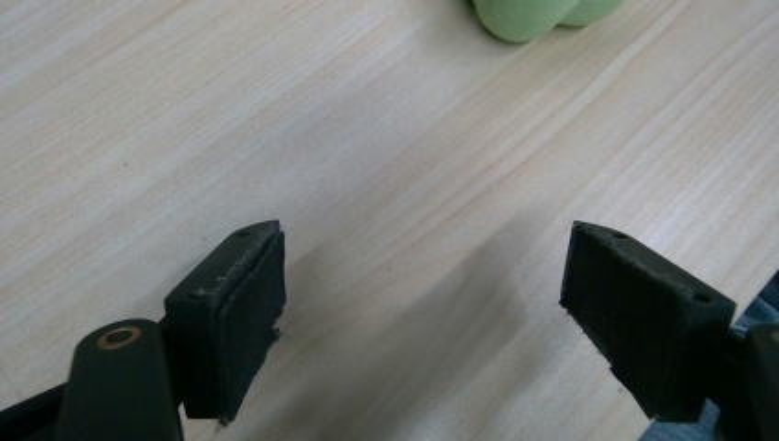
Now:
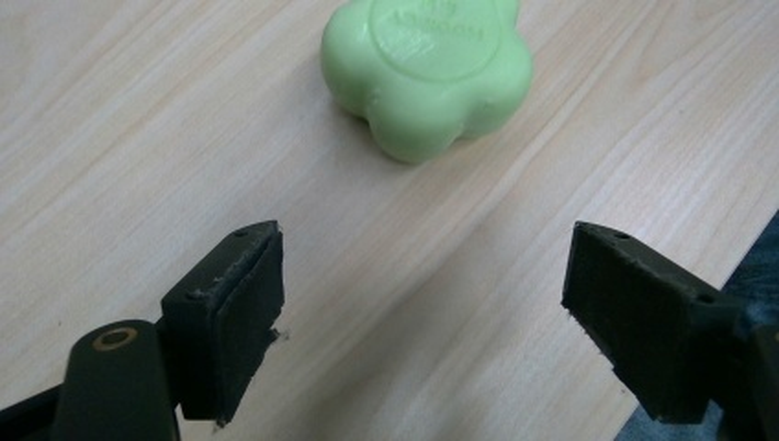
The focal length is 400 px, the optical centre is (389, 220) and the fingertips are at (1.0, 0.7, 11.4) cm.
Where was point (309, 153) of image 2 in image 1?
[401, 26]
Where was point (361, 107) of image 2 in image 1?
out of view
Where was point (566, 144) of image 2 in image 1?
[667, 49]
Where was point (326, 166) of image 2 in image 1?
[420, 39]
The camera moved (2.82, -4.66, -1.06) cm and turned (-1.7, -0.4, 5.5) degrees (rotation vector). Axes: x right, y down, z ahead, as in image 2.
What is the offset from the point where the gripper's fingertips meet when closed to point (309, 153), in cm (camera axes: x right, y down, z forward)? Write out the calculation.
Same point in image 1: (401, 26)
Lens distortion: small
With the camera's turn undone = (401, 26) rotated by (1.7, 0.4, -5.5) degrees = (384, 11)
Disparity in y = 11 - 153 = -142 px
Pixels from centre = 11 - 220 = -209 px
Depth = (focal length × move down - pixels from centre × move ahead) / disparity = (400 × (-4.66) - (-209) × (-1.06)) / (-142) = (-1864 - 221.54) / (-142) = -2085.54 / (-142) = 14.7 cm
Right of the camera = (x - centre x) × depth / focal length = (309 - 389) × 14.7 / 400 = -2.9 cm
Down from the camera = (y - centre y) × depth / focal length = (153 - 220) × 14.7 / 400 = -2.5 cm
From the fingertips = (right, down, depth) - fingertips = (-2.9, -2.5, 14.7) - (1.0, 0.7, 11.4) = (-3.9, -3.2, 3.3) cm
Between the fingers? no
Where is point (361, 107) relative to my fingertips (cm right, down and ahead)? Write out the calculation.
Same point in image 1: out of view, so can't triangulate
Depth ≈ 12.4 cm
Right of the camera = (x - centre x) × depth / focal length = (361 - 389) × 12.4 / 400 = -0.9 cm
Down from the camera = (y - centre y) × depth / focal length = (107 - 220) × 12.4 / 400 = -3.5 cm
From the fingertips = (right, down, depth) - fingertips = (-0.9, -3.5, 12.4) - (1.0, 0.7, 11.4) = (-1.9, -4.2, 1.0) cm
Between the fingers? no
